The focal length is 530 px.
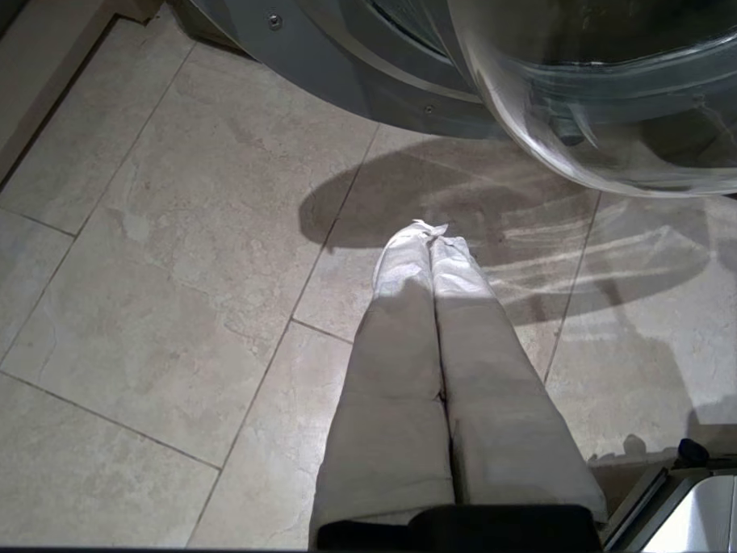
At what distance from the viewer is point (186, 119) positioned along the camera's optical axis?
0.808 m

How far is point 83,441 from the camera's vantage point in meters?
0.669

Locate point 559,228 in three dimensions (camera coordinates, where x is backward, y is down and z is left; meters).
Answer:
(-0.723, -0.067, -0.265)

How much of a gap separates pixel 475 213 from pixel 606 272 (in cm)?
19.4

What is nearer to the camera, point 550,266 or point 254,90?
point 550,266

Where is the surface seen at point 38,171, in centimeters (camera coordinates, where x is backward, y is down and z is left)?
(-79.7, -15.8, 49.8)

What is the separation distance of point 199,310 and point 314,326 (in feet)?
0.520

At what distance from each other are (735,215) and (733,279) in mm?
96

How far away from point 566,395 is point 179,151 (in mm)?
645

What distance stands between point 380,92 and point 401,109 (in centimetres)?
2.7

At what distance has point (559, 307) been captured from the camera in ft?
2.262

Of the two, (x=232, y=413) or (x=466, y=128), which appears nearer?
(x=466, y=128)

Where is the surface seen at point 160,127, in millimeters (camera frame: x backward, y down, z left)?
(-807, -226, 318)

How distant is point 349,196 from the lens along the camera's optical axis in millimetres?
753

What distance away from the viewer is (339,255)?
28.60 inches

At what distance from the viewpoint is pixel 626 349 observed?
26.28 inches

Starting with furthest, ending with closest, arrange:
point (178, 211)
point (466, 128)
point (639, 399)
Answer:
point (178, 211), point (639, 399), point (466, 128)

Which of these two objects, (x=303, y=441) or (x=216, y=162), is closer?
(x=303, y=441)

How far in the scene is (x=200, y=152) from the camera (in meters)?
0.790

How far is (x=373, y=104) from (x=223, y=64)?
0.587 m

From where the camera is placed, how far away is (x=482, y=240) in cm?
72.3

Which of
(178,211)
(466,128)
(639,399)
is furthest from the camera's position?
(178,211)

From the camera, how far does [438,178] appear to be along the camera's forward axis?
0.755 metres
